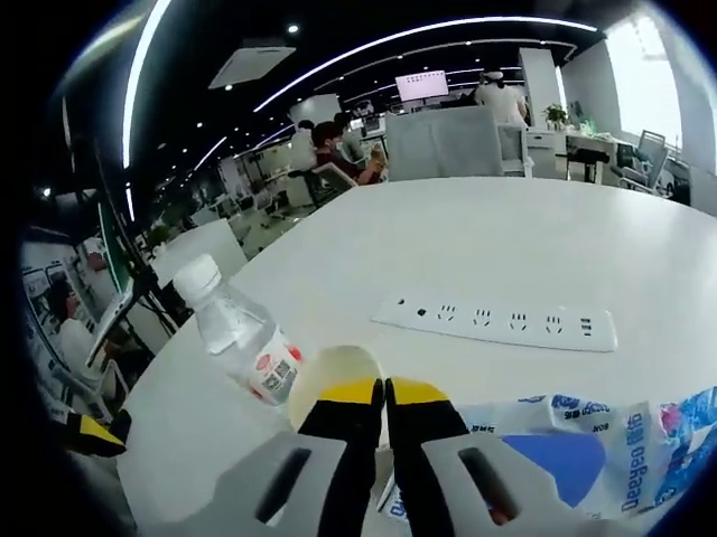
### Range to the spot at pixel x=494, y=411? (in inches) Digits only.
6.3

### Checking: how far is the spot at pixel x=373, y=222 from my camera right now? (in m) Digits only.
0.577

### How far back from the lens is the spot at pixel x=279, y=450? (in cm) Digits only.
5.0

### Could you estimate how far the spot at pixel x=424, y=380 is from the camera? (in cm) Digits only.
21.5

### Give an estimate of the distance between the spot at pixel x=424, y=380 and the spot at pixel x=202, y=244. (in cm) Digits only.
223.4

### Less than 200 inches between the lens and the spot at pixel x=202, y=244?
yes

